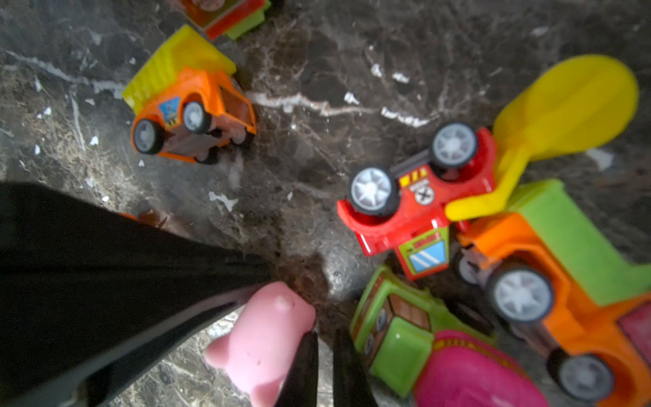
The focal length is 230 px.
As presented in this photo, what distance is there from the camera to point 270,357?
0.282 feet

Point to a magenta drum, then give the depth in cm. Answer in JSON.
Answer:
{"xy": [471, 376], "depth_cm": 5.6}

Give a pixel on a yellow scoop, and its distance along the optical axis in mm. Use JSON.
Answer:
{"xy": [566, 109], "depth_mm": 51}

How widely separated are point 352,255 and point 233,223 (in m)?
0.062

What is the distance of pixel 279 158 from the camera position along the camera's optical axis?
104 mm

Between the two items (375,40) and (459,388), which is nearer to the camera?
(459,388)

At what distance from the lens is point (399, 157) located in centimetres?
8.8

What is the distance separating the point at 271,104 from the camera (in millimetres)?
103

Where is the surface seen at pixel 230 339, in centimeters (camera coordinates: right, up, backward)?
(-3.7, -4.9, -9.2)

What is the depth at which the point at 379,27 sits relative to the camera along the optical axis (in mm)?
86

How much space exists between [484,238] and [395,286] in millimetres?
29

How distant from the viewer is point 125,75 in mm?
133

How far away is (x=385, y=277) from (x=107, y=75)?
0.620 feet

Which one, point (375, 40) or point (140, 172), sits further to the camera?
point (140, 172)

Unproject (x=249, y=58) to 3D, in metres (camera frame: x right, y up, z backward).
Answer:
(-0.033, 0.065, -0.105)

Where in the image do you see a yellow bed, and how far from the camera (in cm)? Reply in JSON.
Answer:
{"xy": [178, 62], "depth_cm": 8.9}

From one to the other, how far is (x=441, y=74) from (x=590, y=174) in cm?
5.4

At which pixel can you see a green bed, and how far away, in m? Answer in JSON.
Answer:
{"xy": [571, 268], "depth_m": 0.053}

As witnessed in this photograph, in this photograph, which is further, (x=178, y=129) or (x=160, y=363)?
(x=160, y=363)

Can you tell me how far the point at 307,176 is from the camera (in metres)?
0.101

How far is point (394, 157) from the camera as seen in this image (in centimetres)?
8.8
